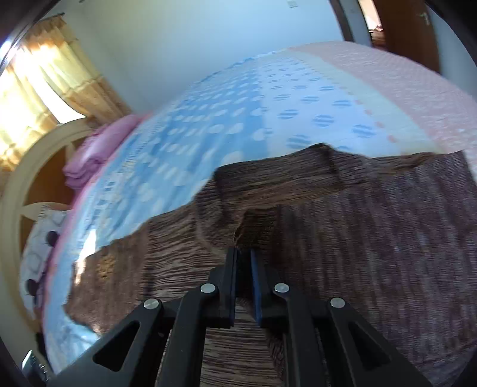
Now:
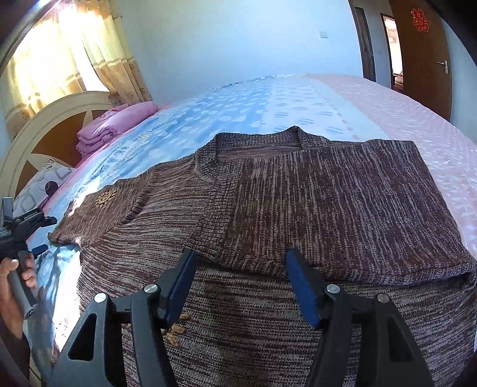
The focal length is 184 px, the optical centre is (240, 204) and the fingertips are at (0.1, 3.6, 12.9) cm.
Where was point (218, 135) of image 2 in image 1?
[217, 171]
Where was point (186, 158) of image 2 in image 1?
[182, 209]
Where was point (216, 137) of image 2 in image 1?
[215, 173]
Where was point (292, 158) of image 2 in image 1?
[334, 206]
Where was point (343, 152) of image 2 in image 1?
[398, 186]
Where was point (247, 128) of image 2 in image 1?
[250, 144]
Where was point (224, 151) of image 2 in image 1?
[230, 193]
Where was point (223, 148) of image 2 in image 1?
[227, 189]
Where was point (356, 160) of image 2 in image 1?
[415, 199]
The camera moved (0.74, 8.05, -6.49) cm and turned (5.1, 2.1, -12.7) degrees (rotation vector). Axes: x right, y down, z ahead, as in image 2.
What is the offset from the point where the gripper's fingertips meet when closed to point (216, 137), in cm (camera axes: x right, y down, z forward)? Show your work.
In image 1: (215, 173)
Lens distortion: too large to triangulate
Estimated depth ≈ 26.1 cm
Right of the camera ≈ -3.5 cm
Down from the camera ≈ -10.2 cm
From the fingertips = (right, down, depth) - fingertips = (-3.5, -10.2, 26.1) - (0.1, 3.6, 12.9) = (-3.6, -13.8, 13.2) cm
Would the fingertips close on that exact spot? no
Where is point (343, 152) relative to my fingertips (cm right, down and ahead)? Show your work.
In image 1: (398, 186)
Lens distortion: too large to triangulate
Estimated depth ≈ 17.1 cm
Right of the camera ≈ 11.2 cm
Down from the camera ≈ -5.7 cm
From the fingertips = (right, down, depth) - fingertips = (11.2, -5.7, 17.1) - (0.1, 3.6, 12.9) = (11.1, -9.3, 4.2) cm
Would the fingertips close on that exact spot? no
